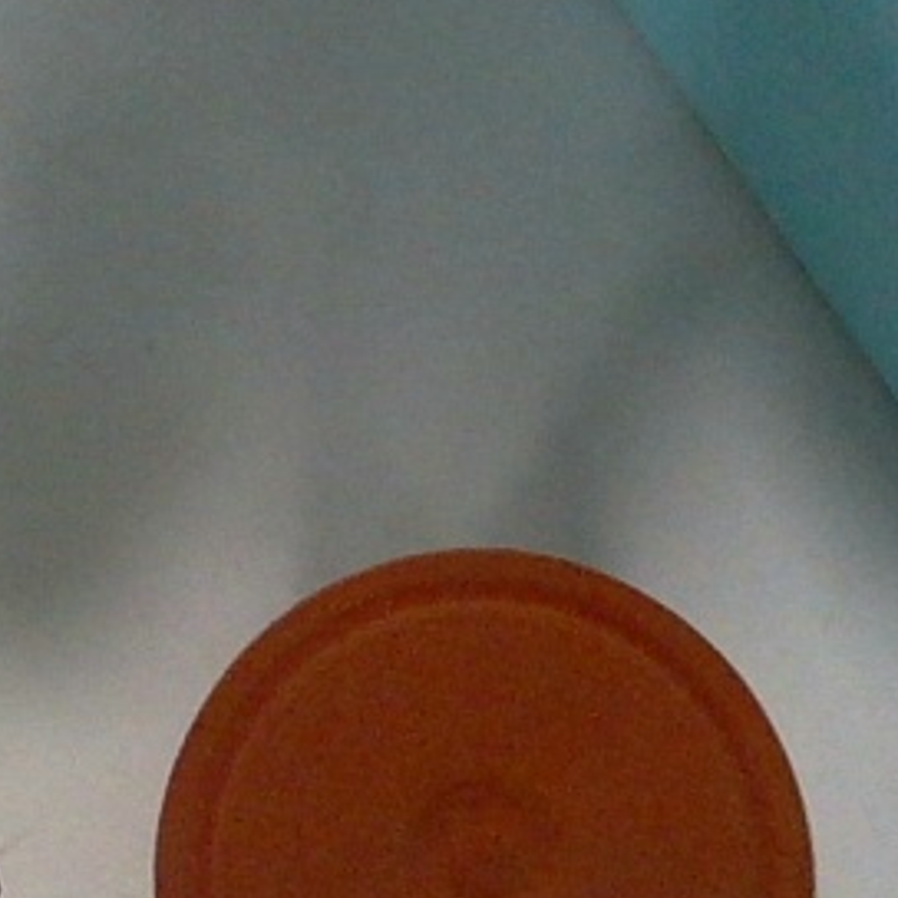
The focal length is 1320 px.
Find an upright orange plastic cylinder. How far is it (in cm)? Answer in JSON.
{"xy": [486, 883], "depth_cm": 9.3}
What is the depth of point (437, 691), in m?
0.10
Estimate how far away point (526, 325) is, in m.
0.19
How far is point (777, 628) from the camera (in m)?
0.18
